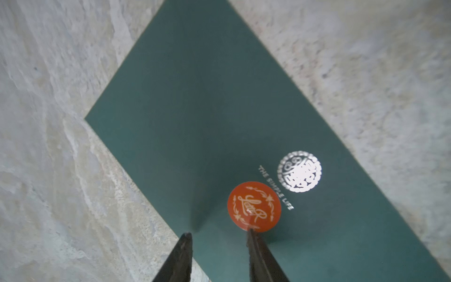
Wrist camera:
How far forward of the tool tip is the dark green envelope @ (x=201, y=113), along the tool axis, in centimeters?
~3.2 cm.
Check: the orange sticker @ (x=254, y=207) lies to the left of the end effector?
No.
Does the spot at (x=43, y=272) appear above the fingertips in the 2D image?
No.
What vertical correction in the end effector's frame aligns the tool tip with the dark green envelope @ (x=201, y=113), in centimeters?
Up: 6.3 cm.
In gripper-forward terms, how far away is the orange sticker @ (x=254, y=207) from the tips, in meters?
~0.009 m.
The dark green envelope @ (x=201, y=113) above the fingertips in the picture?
Yes.
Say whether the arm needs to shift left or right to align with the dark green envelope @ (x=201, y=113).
Left.
